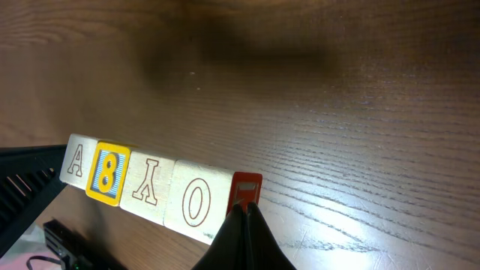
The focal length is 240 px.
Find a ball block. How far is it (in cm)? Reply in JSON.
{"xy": [107, 175], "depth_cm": 13.3}
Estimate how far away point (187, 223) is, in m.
0.11
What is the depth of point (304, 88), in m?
0.19
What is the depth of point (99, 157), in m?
0.14
